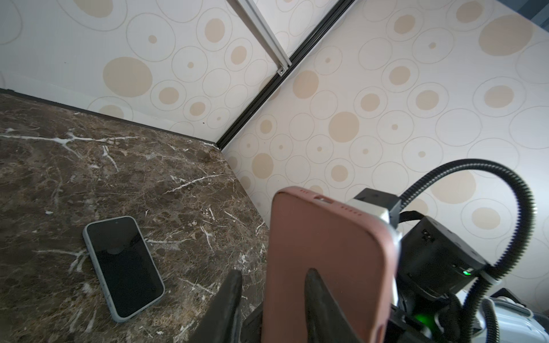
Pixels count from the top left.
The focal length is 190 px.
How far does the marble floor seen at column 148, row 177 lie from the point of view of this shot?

approx. 0.456 m

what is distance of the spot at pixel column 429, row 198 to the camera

approx. 0.587 m

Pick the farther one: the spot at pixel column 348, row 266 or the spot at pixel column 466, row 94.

the spot at pixel column 466, row 94

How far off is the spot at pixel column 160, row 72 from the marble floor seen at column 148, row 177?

approx. 0.274 m

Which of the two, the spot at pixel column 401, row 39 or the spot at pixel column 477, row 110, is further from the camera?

the spot at pixel column 401, row 39

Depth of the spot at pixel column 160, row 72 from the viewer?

approx. 0.520 m

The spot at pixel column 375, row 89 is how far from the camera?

approx. 0.660 m

